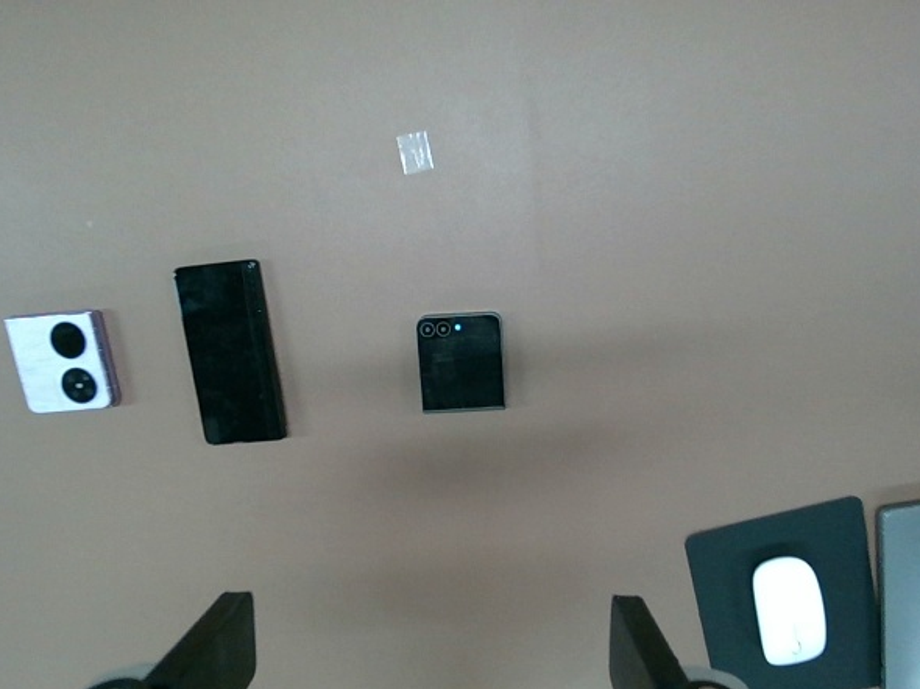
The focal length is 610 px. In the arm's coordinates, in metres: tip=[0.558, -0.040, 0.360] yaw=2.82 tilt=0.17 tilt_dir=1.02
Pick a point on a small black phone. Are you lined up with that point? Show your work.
Small black phone: pixel (223, 303)
Spot straight below the gripper: (476, 346)
Offset right in the image ≈ -0.212 m
Offset up in the image ≈ 0.041 m
Image right, in the arm's axes = (cos(yaw), sin(yaw)) = (cos(2.82), sin(2.82)) = (-0.949, 0.316)
Image up, in the arm's axes = (-sin(yaw), cos(yaw)) = (-0.316, -0.949)
Move = offset right × image right + offset up × image up = -0.212 × (-0.949, 0.316) + 0.041 × (-0.316, -0.949) = (0.188, -0.106) m
Target = tip + move = (0.558, -0.040) + (0.188, -0.106) = (0.746, -0.146) m
Length of the move = √(0.188² + (-0.106)²) = 0.216 m
Lined up (within 0.02 m)? 0.216 ≥ 0.02, so no
